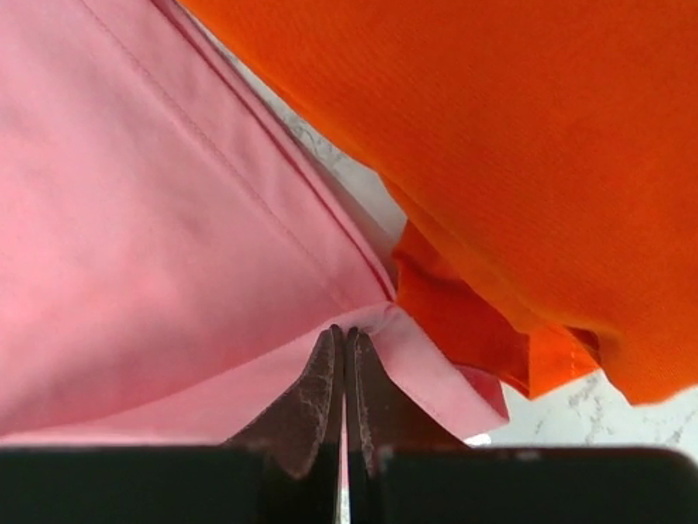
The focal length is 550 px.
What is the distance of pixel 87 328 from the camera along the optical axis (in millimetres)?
236

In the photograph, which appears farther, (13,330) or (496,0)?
(13,330)

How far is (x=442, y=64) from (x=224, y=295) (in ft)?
0.41

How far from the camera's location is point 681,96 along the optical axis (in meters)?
0.11

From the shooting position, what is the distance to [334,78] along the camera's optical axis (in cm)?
12.7

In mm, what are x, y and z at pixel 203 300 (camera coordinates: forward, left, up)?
(214, 56, -15)

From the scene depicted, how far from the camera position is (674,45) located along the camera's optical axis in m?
0.10

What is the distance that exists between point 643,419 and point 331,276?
0.12 metres

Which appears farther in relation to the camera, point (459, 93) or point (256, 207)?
point (256, 207)

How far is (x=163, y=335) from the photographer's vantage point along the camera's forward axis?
225 millimetres

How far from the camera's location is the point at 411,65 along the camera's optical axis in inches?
4.72

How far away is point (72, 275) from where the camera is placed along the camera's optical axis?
0.23m

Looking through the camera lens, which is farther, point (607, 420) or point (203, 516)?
point (607, 420)

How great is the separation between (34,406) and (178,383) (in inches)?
3.36

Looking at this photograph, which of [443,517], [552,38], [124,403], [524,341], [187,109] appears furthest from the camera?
[124,403]

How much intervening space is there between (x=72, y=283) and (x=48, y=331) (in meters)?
0.03

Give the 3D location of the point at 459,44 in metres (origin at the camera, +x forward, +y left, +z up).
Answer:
(0.115, -0.023, 0.046)

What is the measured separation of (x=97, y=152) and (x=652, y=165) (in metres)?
0.18

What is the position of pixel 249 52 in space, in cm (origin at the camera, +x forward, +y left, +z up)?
(13.3, 2.4, 5.0)

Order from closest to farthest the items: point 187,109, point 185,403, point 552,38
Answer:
point 552,38, point 187,109, point 185,403

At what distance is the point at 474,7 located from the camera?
11.2 cm

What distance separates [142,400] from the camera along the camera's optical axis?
0.24 metres

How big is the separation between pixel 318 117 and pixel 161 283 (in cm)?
11.5
